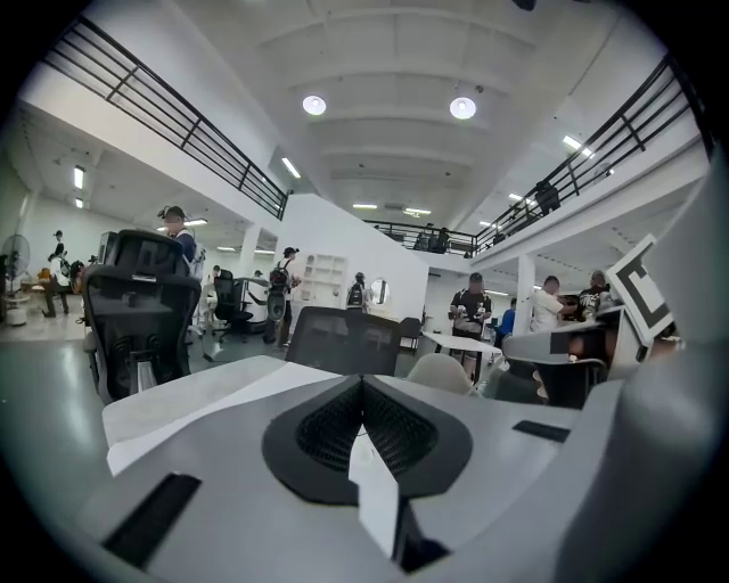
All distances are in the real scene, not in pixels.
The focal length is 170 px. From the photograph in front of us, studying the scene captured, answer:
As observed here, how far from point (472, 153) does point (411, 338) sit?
17.701 feet

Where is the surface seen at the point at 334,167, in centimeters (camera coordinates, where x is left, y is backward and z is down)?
(100.8, -521.9, -438.7)

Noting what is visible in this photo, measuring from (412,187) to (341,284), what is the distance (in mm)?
4473

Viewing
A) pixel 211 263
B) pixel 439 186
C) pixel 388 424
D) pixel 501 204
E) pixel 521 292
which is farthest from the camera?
pixel 439 186

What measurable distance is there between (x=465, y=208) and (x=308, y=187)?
5.46 meters

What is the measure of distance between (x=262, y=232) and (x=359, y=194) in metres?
3.86

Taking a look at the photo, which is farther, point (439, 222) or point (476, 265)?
point (439, 222)

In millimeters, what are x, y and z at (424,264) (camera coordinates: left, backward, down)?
(-1393, -3749, -631)

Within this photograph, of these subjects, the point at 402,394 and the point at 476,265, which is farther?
the point at 476,265

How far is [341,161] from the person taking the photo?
16.082 ft

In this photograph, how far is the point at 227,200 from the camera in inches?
100.92

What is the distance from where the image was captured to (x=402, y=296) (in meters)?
3.70

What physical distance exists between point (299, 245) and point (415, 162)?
4.36 m

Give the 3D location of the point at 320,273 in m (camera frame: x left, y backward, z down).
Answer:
(0.956, -3.789, -0.419)

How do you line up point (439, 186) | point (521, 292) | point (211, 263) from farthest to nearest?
point (439, 186) > point (211, 263) > point (521, 292)

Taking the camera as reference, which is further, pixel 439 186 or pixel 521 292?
pixel 439 186

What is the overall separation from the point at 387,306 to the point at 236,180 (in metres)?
4.24

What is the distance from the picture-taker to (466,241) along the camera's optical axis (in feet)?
15.63

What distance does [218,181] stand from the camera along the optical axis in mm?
2261

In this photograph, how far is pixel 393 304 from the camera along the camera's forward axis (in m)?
3.69

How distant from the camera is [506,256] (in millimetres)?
3045

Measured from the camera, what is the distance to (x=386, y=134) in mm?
3756

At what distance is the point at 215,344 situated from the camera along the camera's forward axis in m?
1.99
